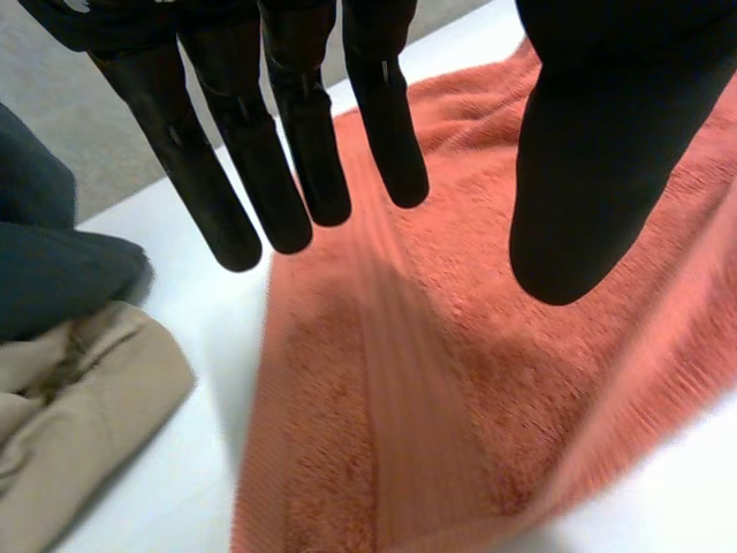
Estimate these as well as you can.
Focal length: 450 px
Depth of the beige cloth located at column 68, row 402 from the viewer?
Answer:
Approximately 183 millimeters
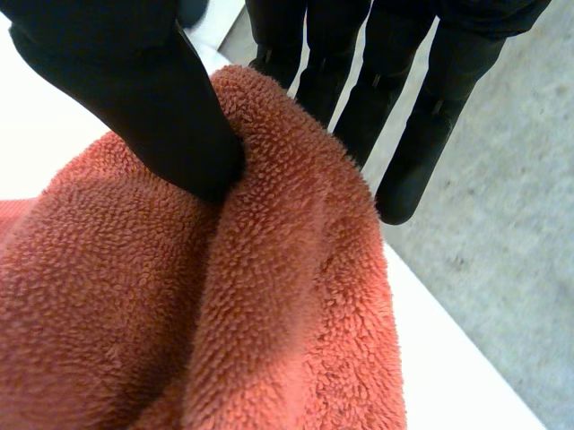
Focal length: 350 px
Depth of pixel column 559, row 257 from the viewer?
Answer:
Approximately 516 millimeters
